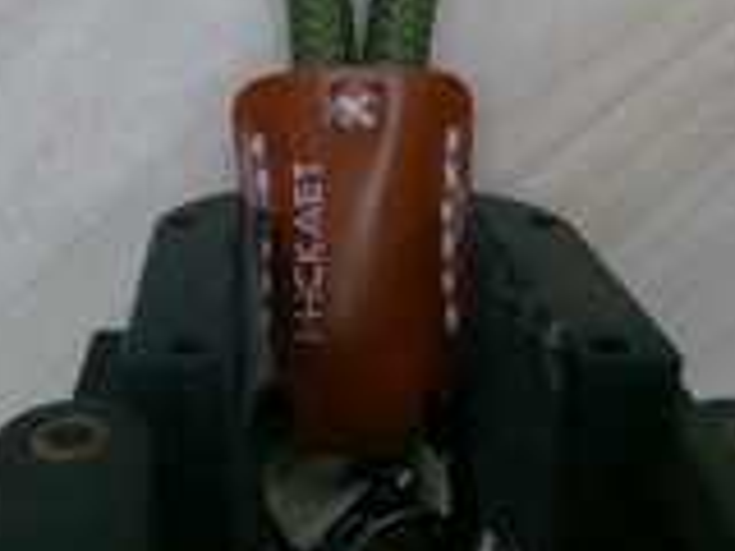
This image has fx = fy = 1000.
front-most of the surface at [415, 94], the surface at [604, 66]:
The surface at [415, 94].
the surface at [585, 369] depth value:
71 millimetres.
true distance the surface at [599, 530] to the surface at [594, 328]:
16 millimetres.
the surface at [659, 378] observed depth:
72 millimetres.
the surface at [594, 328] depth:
74 millimetres.
